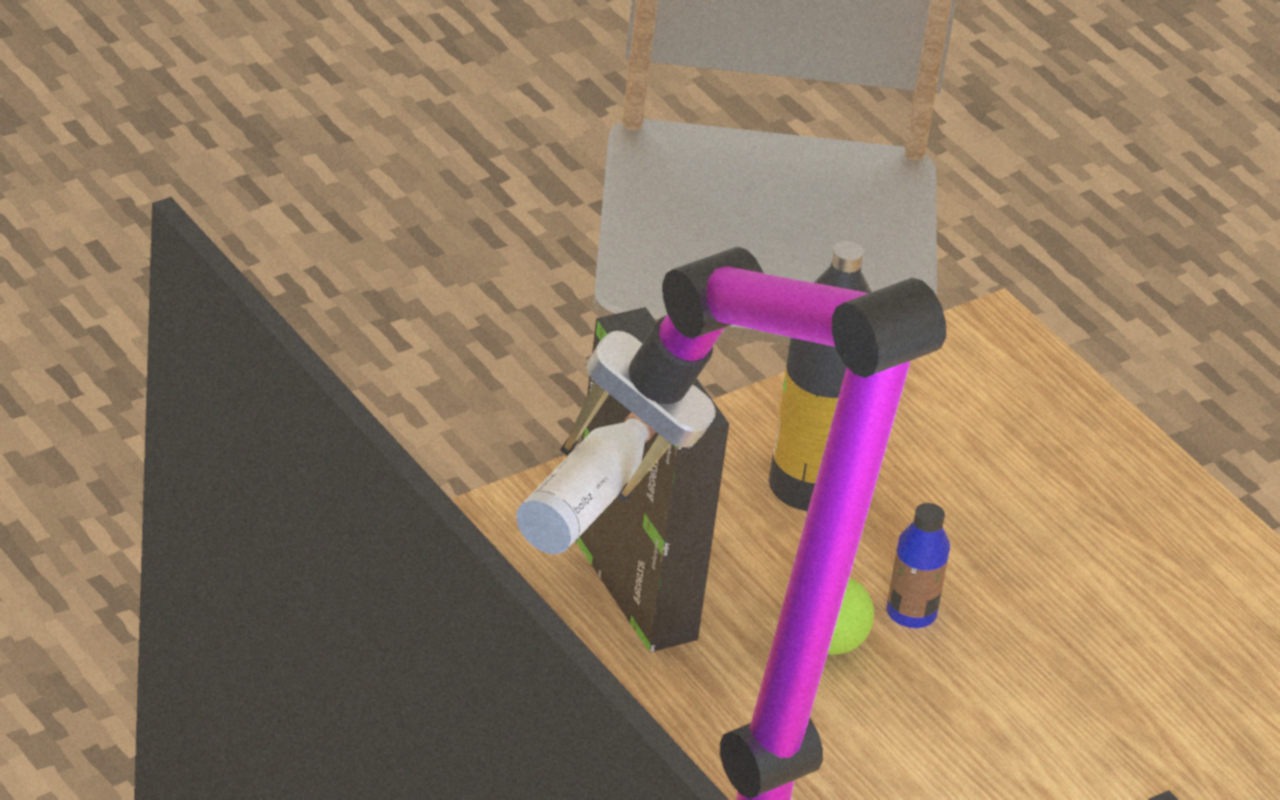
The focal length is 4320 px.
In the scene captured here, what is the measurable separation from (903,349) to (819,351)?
2.597 feet

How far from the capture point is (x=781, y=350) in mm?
6166

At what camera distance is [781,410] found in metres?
4.422

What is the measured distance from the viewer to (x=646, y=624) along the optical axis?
14.008 feet

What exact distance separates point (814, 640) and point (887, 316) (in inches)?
15.57

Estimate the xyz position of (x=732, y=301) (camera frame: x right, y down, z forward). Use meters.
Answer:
(0.081, -0.086, 3.773)

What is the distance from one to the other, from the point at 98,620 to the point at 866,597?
1625 millimetres

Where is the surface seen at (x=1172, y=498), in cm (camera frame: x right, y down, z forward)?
(56.0, 10.4, 453.7)

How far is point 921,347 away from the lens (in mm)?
3552

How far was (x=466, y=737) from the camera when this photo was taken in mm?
3738

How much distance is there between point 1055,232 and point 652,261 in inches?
42.51

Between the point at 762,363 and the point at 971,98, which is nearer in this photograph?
the point at 762,363

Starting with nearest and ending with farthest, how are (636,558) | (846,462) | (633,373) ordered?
(846,462), (633,373), (636,558)

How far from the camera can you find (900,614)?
4.338 metres

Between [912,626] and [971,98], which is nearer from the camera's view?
[912,626]

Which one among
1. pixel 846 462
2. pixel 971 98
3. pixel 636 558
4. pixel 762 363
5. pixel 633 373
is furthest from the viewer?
pixel 971 98

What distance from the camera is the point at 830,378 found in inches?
171.21

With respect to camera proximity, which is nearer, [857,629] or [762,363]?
[857,629]

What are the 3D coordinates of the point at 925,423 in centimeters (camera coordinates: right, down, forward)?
(30.4, 2.5, 459.1)

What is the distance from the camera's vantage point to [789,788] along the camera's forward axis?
3962mm

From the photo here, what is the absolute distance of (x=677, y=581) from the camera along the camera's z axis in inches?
166.49

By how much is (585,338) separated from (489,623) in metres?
2.527

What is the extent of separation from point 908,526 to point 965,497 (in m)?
0.219
